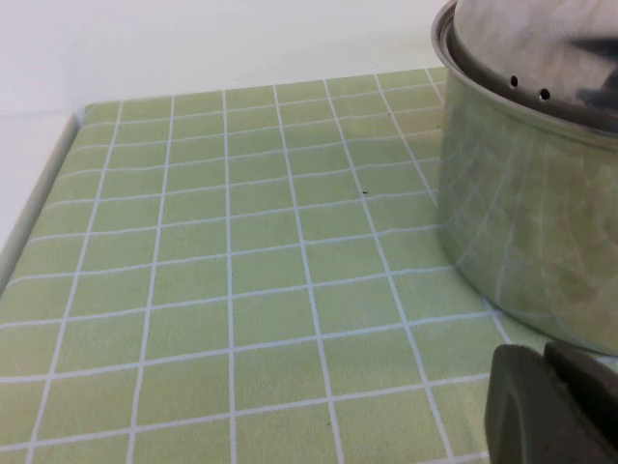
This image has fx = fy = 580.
[request] Compute the norm of the vector from point [509, 243] to point [73, 310]. (Unit: centimeters) Round it.
[reply] 26
[request] Compute the norm of the vector from point [523, 50] to point [433, 212]. (Unit: centimeters) Round it.
[reply] 17
[request] Compute the norm of the vector from point [366, 232] to point [216, 231]. (Unit: centimeters) Round it.
[reply] 11
